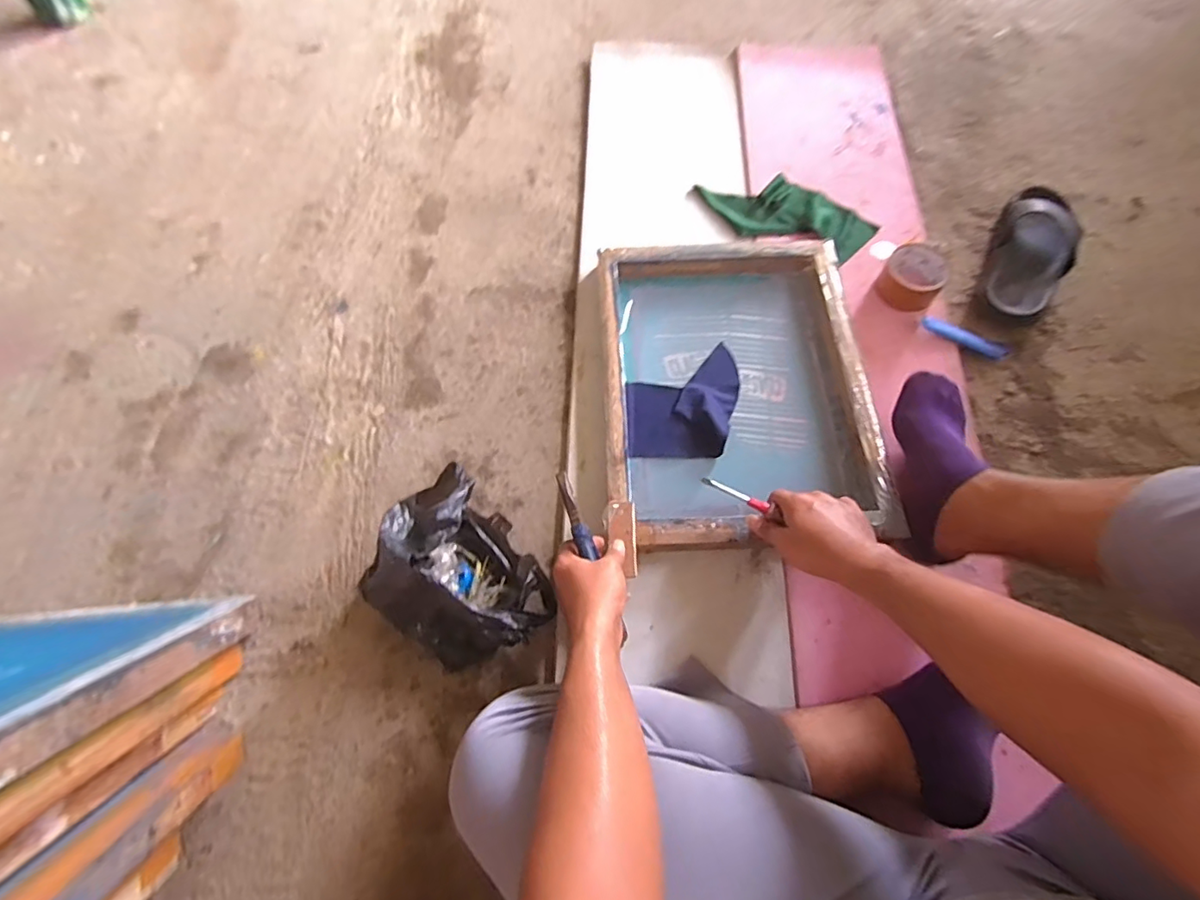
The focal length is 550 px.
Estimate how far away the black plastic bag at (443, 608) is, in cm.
62.6
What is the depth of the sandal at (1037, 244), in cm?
84.5
